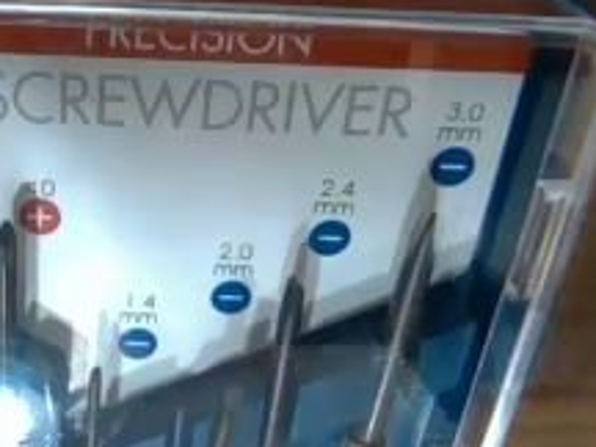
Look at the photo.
Next, the distance between the surface at (307, 17) and the blue-backed precision screwdriver case at (158, 304).
Roughly 3.4 cm
Could you check if the blue-backed precision screwdriver case at (158, 304) is closer to the camera than 5 cm? (Y/N)
N
How far is the surface at (307, 53) located from the surface at (567, 200)?
Roughly 3.0 cm
Depth reading at the surface at (42, 269)?
Roughly 8.9 cm
How much distance lies between the surface at (9, 266) and the surface at (42, 269), point to point?
Roughly 0.3 cm
Could you check if the surface at (324, 282) is closer to the camera than 20 cm? (Y/N)
Y
How much distance separates the camera from the surface at (307, 53)?
Roughly 8.3 cm
